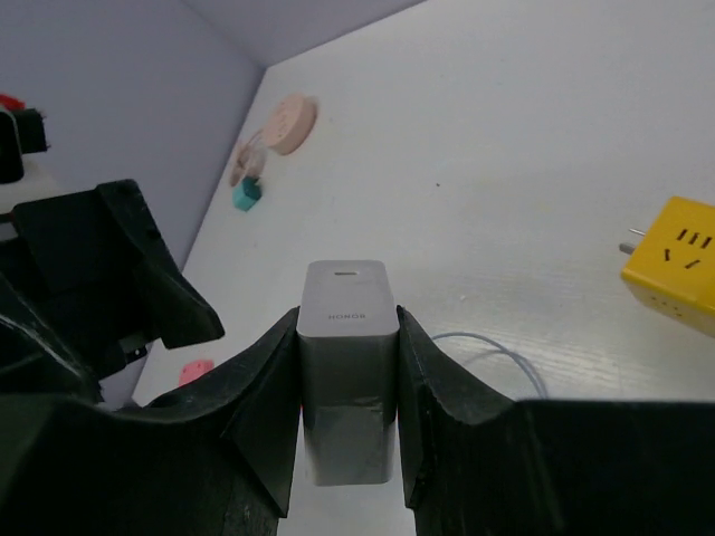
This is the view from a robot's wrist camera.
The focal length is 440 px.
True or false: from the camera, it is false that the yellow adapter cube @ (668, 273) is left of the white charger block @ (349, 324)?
True

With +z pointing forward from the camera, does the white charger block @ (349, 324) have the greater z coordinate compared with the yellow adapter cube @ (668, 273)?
No

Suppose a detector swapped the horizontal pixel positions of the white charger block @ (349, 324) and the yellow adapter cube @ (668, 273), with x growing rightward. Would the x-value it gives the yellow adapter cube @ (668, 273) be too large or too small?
Too small

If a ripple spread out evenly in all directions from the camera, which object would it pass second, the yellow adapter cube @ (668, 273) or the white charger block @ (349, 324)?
The yellow adapter cube

